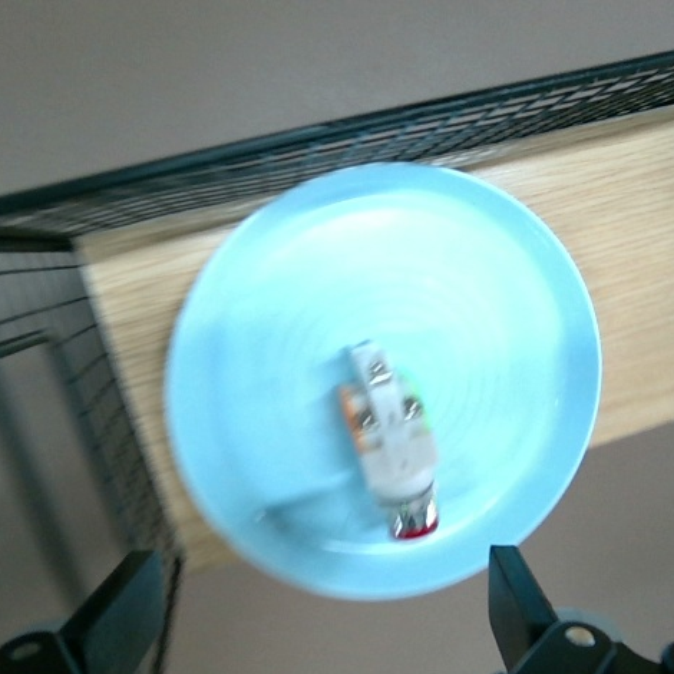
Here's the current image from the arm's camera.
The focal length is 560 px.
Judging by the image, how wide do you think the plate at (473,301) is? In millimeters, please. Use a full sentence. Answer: The plate at (473,301) is approximately 185 millimetres in width.
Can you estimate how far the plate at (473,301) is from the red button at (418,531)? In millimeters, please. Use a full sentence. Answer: In the real scene, the red button at (418,531) and the plate at (473,301) are separated by 101 millimetres, point to point.
